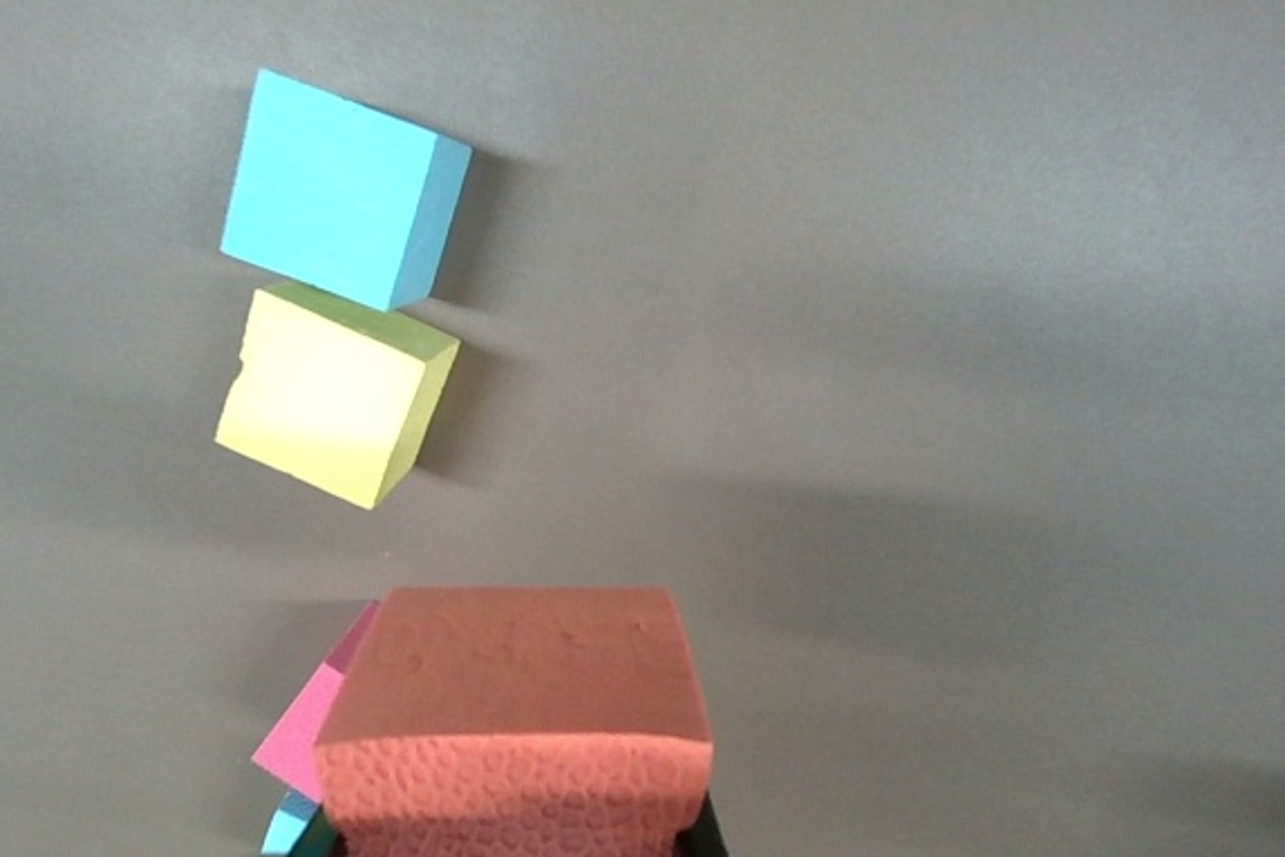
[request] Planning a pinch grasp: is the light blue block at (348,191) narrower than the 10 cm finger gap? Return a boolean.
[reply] true
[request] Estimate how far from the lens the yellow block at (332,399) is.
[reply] 30 cm
